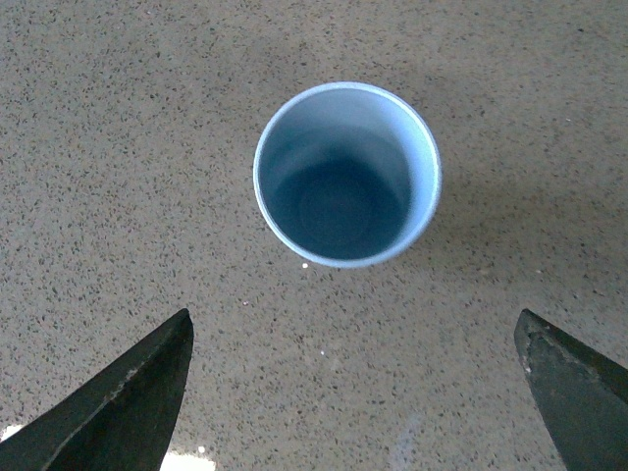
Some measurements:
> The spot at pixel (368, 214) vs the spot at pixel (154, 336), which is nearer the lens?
The spot at pixel (154, 336).
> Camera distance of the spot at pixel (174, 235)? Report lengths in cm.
26.6 centimetres.
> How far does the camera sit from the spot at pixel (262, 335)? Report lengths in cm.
25.8 centimetres.
